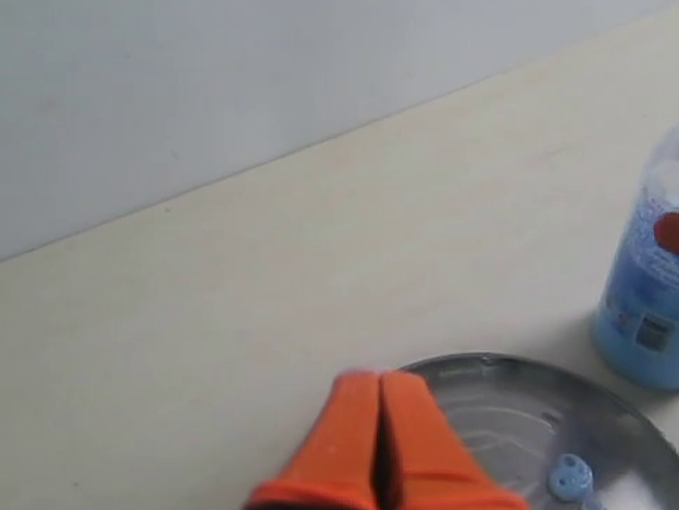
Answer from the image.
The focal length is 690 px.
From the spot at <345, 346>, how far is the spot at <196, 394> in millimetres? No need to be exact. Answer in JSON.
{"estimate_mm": 111}
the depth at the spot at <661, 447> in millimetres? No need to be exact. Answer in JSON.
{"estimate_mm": 439}
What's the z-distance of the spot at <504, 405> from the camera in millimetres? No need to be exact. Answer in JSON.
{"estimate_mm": 472}
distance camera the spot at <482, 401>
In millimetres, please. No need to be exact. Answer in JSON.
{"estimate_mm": 475}
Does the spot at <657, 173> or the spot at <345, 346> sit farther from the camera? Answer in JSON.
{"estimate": "spot at <345, 346>"}
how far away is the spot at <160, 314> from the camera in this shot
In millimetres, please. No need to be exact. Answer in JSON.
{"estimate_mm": 554}
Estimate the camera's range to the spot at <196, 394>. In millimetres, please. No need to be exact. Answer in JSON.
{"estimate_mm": 500}
